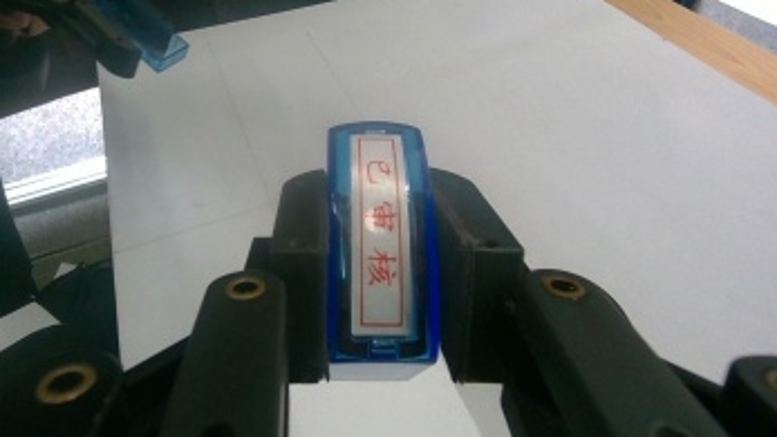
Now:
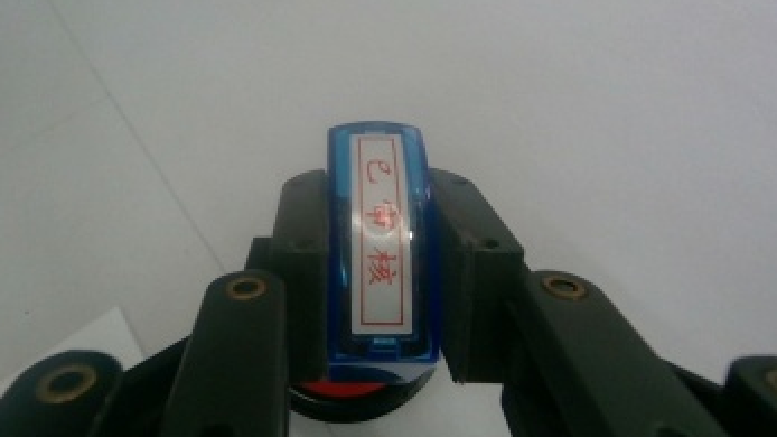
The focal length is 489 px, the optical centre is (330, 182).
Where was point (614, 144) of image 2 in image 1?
[760, 276]
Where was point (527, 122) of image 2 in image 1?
[692, 247]
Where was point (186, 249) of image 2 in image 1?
hidden
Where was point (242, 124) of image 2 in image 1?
hidden
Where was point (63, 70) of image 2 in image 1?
hidden
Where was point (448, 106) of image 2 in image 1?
[633, 224]
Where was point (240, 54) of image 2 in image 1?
[483, 160]
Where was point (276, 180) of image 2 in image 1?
hidden
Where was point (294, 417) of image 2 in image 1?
hidden
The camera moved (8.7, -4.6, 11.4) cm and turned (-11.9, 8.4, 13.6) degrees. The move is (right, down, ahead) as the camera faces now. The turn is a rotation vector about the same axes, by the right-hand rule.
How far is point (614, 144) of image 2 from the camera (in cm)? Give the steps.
Match in image 1: (760, 276)
Lens distortion: small
Without the rotation = (760, 276) rotated by (11.9, -8.4, -13.6) degrees = (645, 85)
Disparity in y = 85 - 144 = -59 px
Pixels from centre = 85 - 182 = -97 px
Depth = (focal length · move down - pixels from centre · move ahead) / disparity = (489 · (-4.6) - (-97) · 11.4) / (-59) = (-2249.4 - (-1105.8)) / (-59) = -1143.6 / (-59) = 19.4 cm
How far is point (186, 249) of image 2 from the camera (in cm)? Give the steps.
Match in image 1: hidden, so can't triangulate
Depth by eye ≈ 18.7 cm
